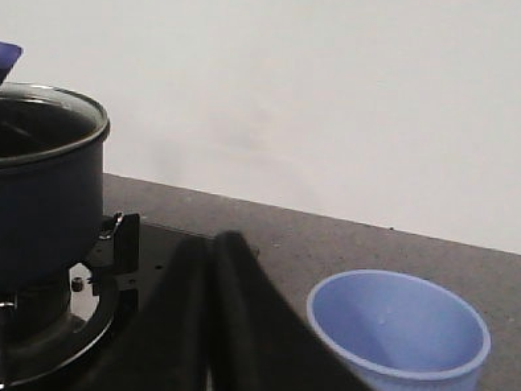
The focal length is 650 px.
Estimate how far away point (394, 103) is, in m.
0.594
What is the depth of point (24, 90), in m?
0.478
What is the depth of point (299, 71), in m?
0.620
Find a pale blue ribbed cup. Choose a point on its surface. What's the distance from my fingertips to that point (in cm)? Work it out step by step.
Where the fingertips would meet: at (216, 283), depth ≈ 11.7 cm
Pale blue ribbed cup: at (411, 338), depth ≈ 33.9 cm
Ahead = object depth − fingertip depth = 33.9 − 11.7 = 22.2 cm
Right of the fingertips ≈ 10.3 cm
Down from the fingertips ≈ 8.9 cm
Straight-line distance = √(ahead² + right² + down²) = √(22.2² + 10.3² + 8.9²) = 26.0 cm
